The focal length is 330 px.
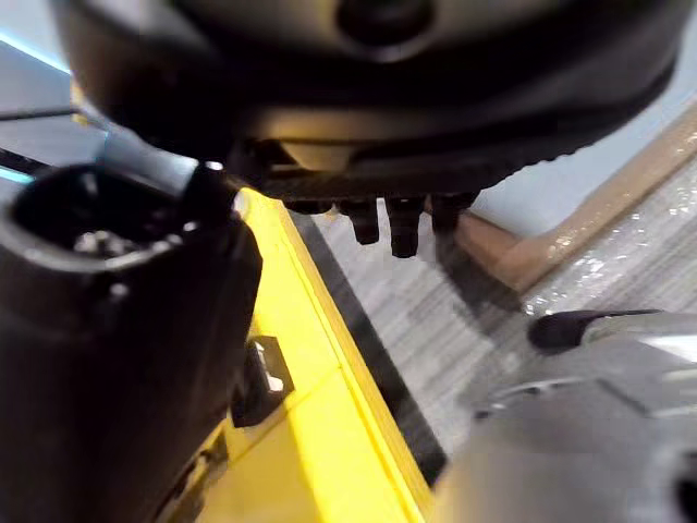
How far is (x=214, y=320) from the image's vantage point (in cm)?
6.2

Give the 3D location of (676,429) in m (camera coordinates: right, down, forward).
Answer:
(0.111, 0.054, 0.111)

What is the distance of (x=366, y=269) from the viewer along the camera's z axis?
82.4 centimetres

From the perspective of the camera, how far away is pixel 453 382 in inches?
25.23

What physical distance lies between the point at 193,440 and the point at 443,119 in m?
0.08

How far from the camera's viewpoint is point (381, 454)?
45.3 centimetres

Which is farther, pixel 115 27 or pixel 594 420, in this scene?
pixel 594 420

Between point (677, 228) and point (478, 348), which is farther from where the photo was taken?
point (478, 348)

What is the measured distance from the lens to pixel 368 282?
0.81 m

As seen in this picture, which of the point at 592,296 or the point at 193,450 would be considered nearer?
the point at 193,450

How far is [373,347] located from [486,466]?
656mm

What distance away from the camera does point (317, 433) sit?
52.1 centimetres

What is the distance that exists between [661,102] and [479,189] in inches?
14.17

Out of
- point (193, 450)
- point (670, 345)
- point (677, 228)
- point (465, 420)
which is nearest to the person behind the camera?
point (193, 450)

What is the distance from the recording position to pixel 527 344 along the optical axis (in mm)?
574

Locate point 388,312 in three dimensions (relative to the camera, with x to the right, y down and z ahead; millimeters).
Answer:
(78, 95, 764)

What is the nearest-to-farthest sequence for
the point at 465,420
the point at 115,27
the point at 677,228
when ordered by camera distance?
1. the point at 115,27
2. the point at 677,228
3. the point at 465,420

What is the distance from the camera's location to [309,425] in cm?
53.4

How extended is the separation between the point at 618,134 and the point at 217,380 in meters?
0.39

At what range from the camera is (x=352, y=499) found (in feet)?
1.51

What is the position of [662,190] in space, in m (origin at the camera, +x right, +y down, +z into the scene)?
(0.471, -0.126, 0.496)

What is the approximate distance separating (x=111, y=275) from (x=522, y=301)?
64.2 centimetres

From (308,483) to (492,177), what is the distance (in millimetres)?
574
